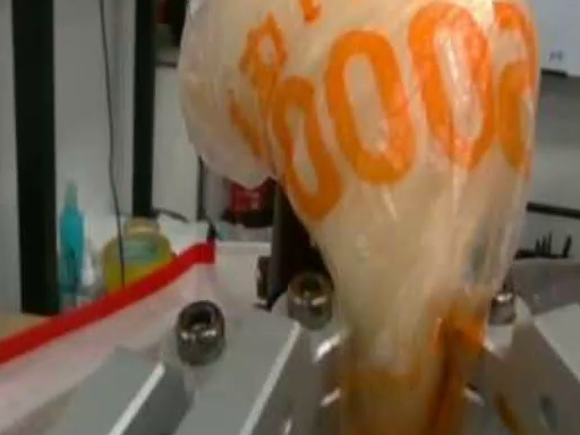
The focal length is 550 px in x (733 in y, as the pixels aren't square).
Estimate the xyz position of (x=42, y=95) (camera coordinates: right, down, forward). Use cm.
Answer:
(-34.5, -12.9, 78.1)

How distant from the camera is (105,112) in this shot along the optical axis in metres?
1.277

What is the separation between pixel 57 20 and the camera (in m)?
1.009

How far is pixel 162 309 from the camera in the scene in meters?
0.231

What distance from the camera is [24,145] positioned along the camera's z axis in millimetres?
798

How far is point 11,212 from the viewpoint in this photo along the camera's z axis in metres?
0.930

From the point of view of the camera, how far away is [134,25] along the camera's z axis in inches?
50.94

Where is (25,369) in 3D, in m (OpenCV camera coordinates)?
(-0.093, 0.040, 0.202)

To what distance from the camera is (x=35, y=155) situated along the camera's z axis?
0.803 metres

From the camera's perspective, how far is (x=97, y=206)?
1.303 m

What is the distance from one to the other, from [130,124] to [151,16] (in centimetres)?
20.8

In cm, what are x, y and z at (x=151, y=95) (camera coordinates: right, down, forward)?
(-33.3, -22.2, 134.1)

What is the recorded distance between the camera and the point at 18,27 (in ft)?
2.460
